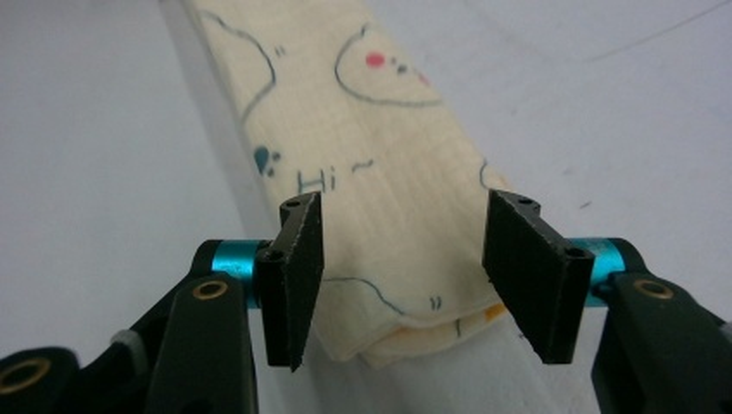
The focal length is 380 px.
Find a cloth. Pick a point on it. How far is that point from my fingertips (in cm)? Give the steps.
Where the fingertips would meet: pixel (395, 228), depth ≈ 11.2 cm
Cloth: pixel (354, 137), depth ≈ 13.2 cm
Ahead = object depth - fingertip depth = 13.2 - 11.2 = 2.0 cm
Right of the fingertips ≈ -1.3 cm
Down from the fingertips ≈ -3.1 cm
Straight-line distance = sqrt(ahead^2 + right^2 + down^2) = sqrt(2.0^2 + (-1.3)^2 + (-3.1)^2) = 3.9 cm
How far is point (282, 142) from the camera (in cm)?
13.4
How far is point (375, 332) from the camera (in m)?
0.090
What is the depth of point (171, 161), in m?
0.154
